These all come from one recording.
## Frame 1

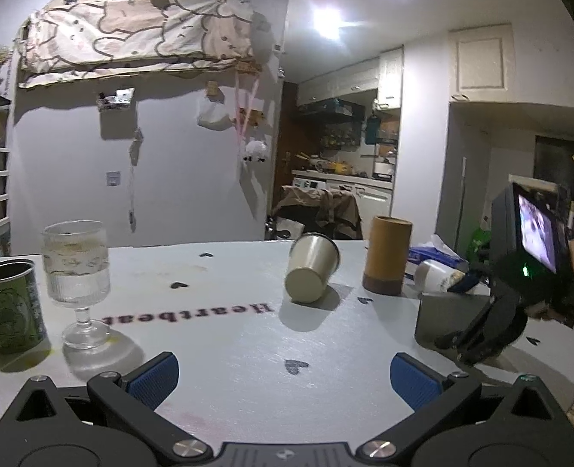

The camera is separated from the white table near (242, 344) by 0.314 meters.
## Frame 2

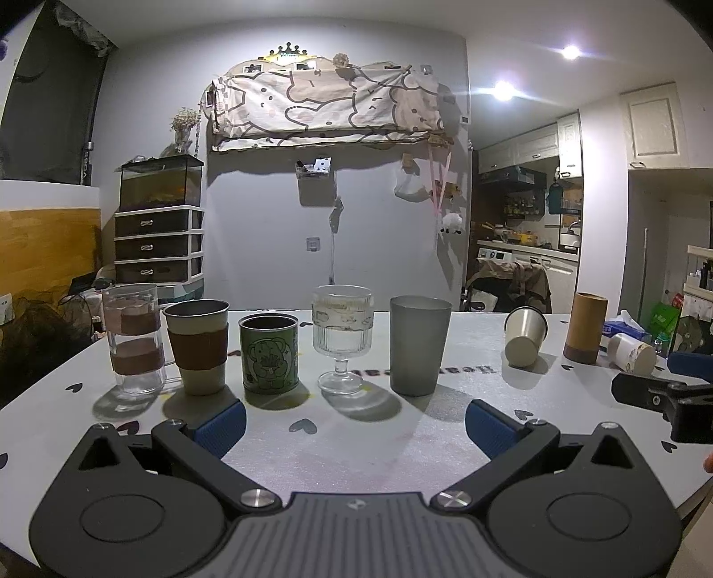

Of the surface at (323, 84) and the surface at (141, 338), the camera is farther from the surface at (323, 84).
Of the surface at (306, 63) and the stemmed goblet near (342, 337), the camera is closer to the stemmed goblet near (342, 337).
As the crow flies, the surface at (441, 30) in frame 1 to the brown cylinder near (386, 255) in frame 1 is 1.844 meters.
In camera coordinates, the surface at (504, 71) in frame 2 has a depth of 1.327 meters.
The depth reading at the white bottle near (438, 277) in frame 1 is 0.450 meters.
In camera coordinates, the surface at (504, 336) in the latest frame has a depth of 0.628 meters.
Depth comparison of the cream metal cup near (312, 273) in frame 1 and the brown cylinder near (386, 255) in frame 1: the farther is the brown cylinder.
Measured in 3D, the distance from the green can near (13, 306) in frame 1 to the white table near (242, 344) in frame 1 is 0.247 meters.
